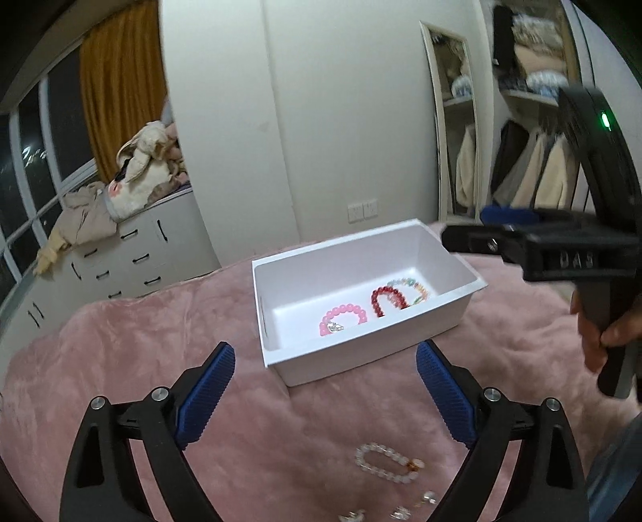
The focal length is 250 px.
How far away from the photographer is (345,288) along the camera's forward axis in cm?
43.2

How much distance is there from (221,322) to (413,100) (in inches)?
50.26

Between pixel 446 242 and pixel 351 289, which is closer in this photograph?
pixel 446 242

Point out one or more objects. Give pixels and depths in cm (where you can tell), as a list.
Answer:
- red bead bracelet (381, 299)
- pink bead bracelet (343, 318)
- pink blanket (161, 341): 36.8 cm
- mirror (454, 120)
- pale bead bracelet (387, 462)
- multicoloured bracelet (410, 283)

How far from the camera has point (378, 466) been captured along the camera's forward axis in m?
0.22

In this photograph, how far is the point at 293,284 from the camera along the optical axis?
1.301 feet

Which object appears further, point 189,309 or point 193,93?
point 193,93

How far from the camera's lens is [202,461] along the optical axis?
219 millimetres

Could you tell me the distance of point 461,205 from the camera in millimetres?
1793

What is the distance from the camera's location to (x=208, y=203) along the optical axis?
0.88 m

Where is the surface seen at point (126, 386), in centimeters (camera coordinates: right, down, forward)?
(-32.4, 18.0, 28.1)

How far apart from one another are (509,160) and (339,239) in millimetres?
1651

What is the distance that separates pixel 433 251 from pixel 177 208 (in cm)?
124.3

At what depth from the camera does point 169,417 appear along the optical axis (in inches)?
2.40

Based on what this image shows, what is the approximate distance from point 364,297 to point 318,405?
0.20 metres

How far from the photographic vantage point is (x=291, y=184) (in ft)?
3.46

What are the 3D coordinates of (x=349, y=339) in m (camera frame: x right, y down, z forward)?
(0.027, 0.063, 0.244)

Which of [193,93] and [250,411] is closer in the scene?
[250,411]
